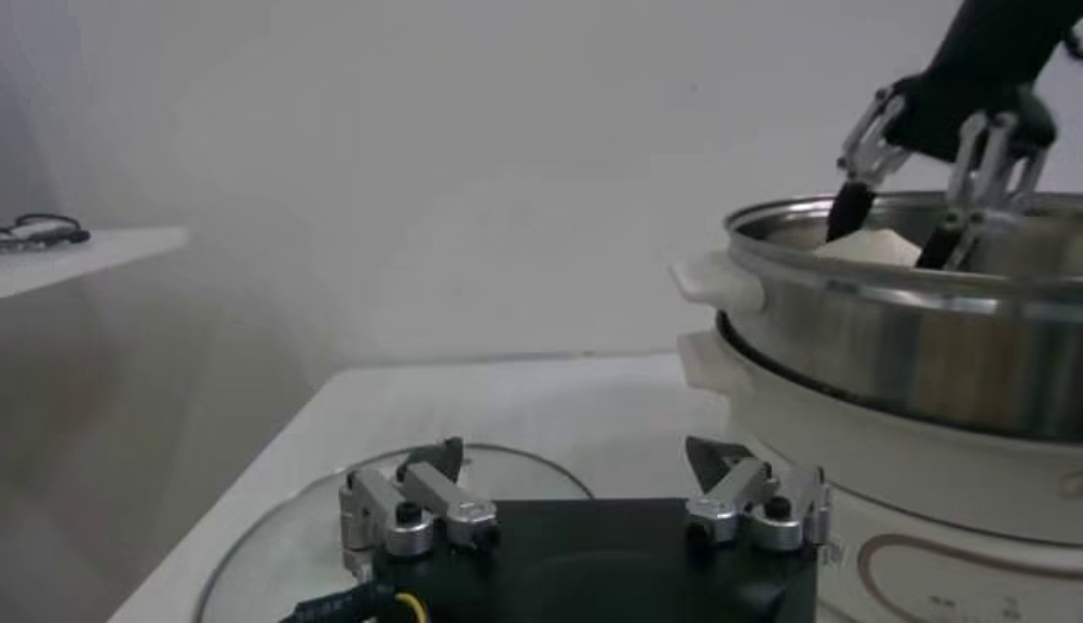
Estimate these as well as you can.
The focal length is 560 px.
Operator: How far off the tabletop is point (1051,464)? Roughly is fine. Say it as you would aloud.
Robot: fifteen centimetres
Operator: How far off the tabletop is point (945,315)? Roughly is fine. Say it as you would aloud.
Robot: twenty-one centimetres
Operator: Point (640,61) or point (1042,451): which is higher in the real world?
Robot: point (640,61)
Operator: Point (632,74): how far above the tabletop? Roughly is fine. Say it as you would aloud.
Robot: thirty-four centimetres
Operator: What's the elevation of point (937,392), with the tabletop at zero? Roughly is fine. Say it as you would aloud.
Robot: seventeen centimetres
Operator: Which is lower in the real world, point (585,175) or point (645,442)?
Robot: point (645,442)
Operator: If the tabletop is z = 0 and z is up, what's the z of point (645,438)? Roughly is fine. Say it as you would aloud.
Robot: zero centimetres
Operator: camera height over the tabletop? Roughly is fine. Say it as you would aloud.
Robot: thirty centimetres
